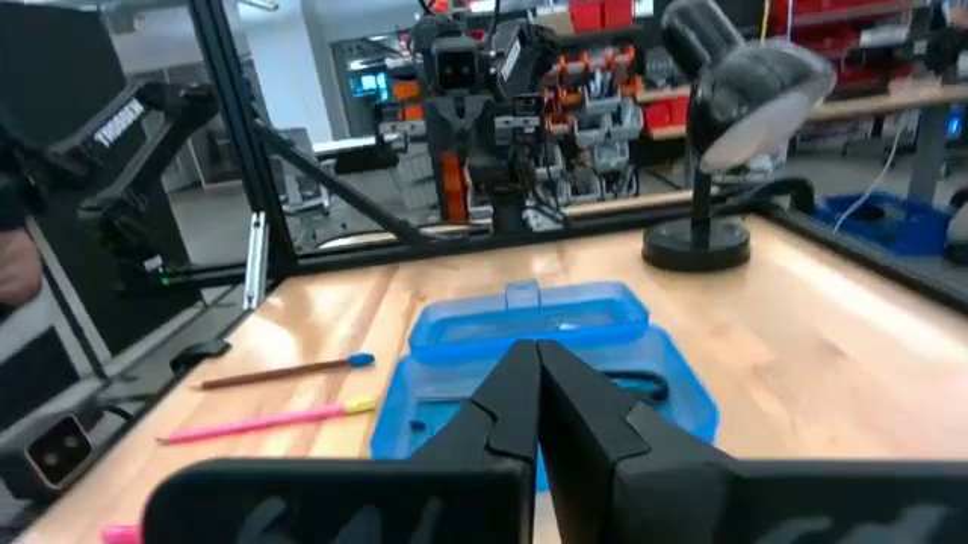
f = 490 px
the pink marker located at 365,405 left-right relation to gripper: left
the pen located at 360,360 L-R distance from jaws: 5.2 inches to the left
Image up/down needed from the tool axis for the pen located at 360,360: down
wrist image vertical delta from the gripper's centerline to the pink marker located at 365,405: 7.4 inches down
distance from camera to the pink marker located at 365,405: 15.9 inches
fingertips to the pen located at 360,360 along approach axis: 12.3 inches
